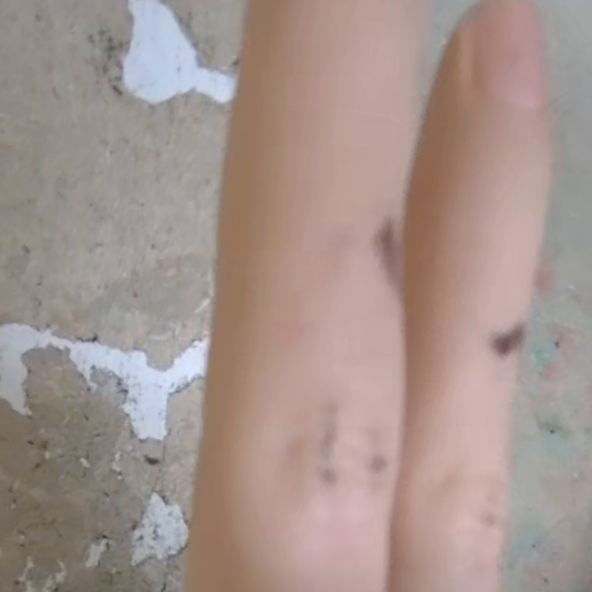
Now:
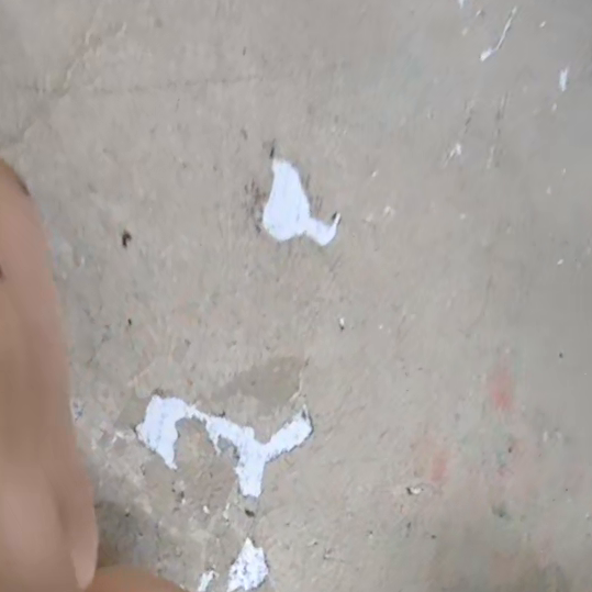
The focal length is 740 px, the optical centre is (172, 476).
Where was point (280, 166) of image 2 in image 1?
[142, 4]
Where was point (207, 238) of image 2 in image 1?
[37, 111]
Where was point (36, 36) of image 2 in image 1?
out of view
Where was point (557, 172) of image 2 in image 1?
out of view
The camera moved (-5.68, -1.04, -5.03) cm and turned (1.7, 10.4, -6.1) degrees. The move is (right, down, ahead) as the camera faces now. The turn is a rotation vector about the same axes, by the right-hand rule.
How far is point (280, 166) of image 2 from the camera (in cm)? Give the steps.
Match in image 1: (142, 4)
Lens distortion: small, but non-square pixels can throw off triangulation
Estimated depth: about 21.1 cm
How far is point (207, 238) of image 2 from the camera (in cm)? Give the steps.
Match in image 1: (37, 111)
Lens distortion: small, but non-square pixels can throw off triangulation
Estimated depth: about 19.8 cm
